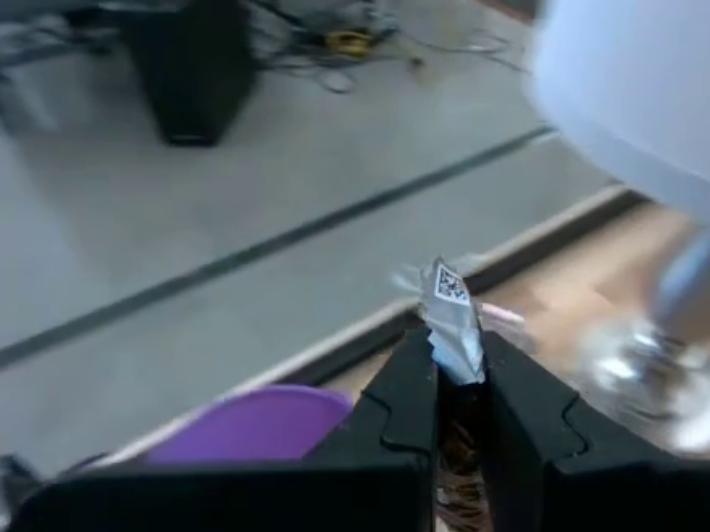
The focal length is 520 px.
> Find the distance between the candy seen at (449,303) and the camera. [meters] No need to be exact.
0.10
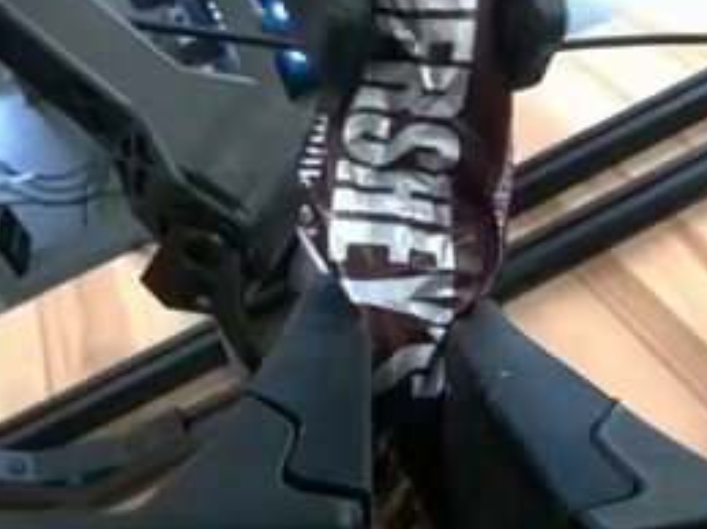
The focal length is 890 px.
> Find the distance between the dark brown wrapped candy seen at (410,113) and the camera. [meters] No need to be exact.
0.10
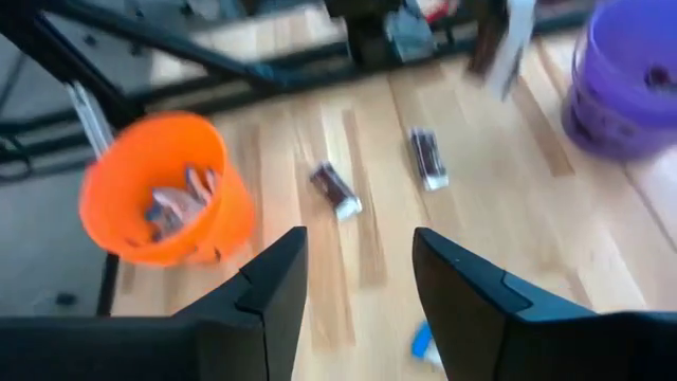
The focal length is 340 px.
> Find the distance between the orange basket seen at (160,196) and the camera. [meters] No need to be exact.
0.37
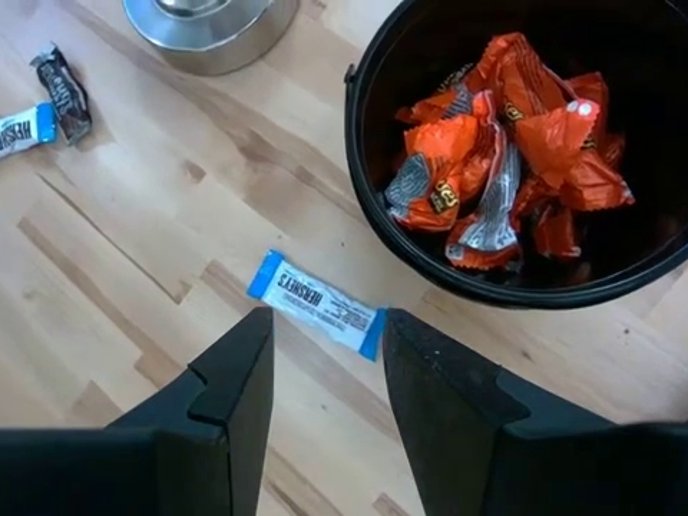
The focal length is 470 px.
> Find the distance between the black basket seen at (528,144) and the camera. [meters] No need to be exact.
0.23
